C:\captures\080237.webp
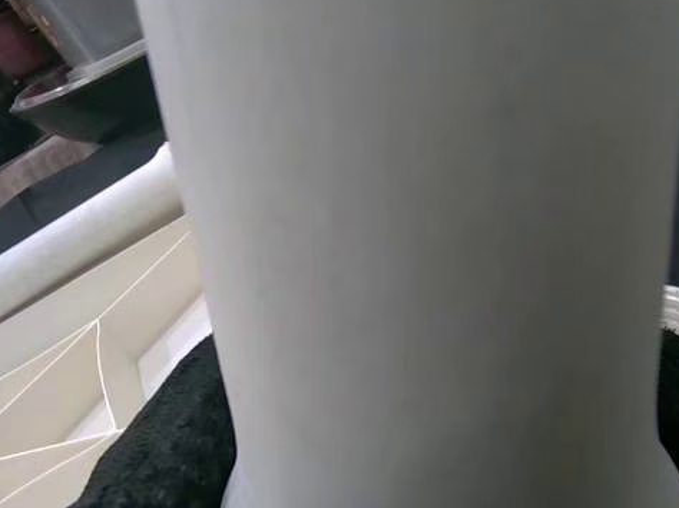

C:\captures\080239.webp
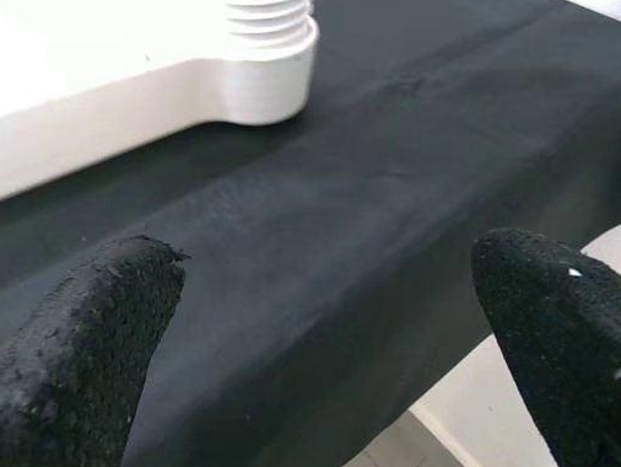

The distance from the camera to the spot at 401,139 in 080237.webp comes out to 4.5 centimeters.
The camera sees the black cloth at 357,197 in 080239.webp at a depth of 21.9 centimeters.
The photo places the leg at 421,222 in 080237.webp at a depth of 4.7 centimeters.
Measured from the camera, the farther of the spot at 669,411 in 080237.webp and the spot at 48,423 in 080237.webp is the spot at 48,423 in 080237.webp.
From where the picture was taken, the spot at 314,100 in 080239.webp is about 26.6 centimeters away.
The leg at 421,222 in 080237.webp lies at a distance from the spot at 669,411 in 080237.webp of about 4.1 centimeters.
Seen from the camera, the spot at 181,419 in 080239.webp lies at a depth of 15.2 centimeters.
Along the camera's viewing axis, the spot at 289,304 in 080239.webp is 18.2 centimeters out.
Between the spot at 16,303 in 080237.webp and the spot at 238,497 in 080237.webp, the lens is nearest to the spot at 238,497 in 080237.webp.
